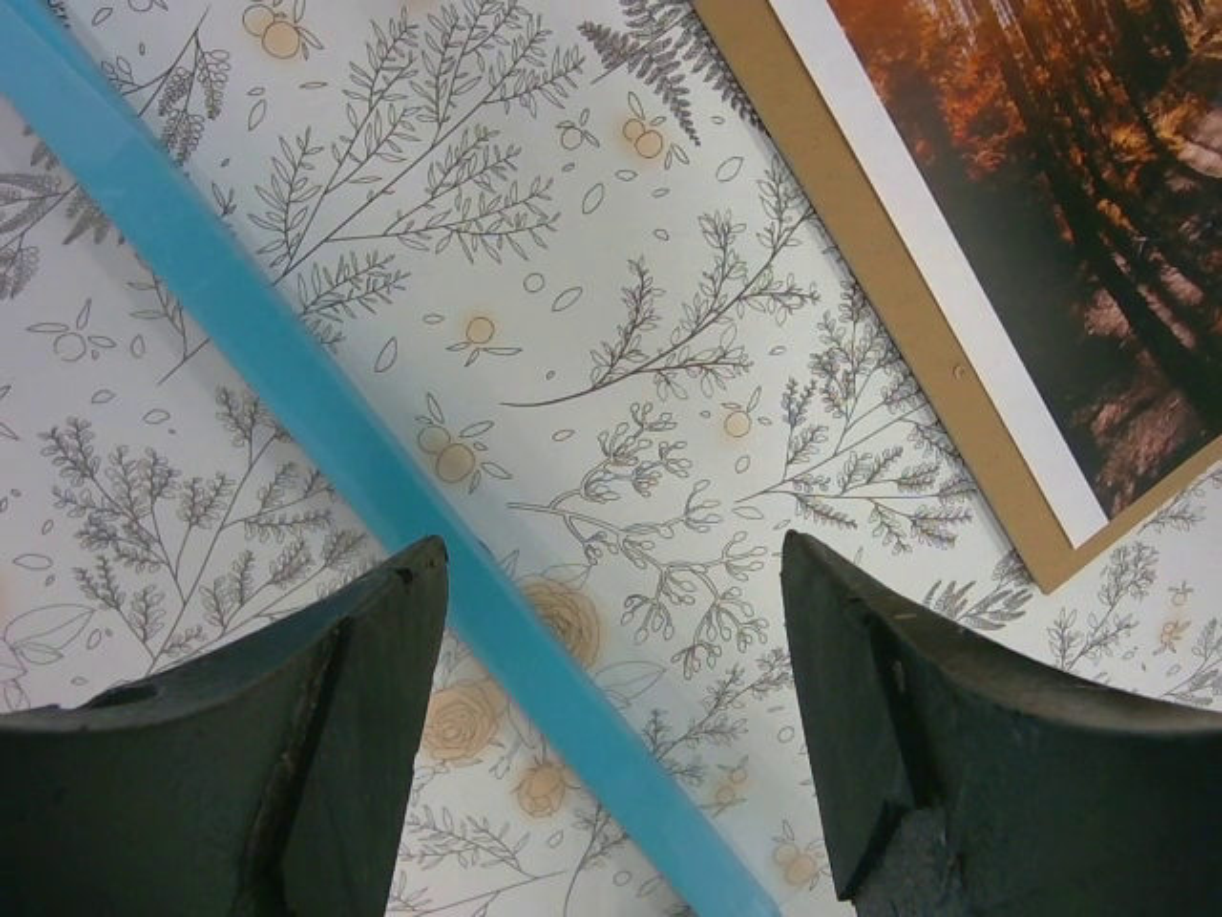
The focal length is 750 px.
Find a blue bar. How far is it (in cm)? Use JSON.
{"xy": [52, 81], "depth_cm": 18.7}
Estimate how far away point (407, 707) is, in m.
0.123
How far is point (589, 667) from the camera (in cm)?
25.6
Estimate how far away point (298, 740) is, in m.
0.082
